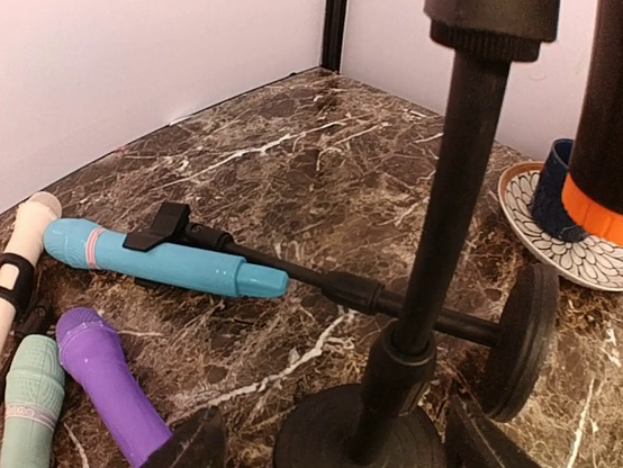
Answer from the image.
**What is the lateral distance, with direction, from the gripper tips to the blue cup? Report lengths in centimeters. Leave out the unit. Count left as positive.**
-23.7

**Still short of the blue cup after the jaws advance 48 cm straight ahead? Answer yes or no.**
No.

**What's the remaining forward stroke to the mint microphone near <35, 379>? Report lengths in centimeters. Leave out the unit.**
6.6

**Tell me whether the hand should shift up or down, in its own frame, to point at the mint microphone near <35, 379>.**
down

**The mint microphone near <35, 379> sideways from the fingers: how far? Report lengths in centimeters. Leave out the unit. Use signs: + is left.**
19.5

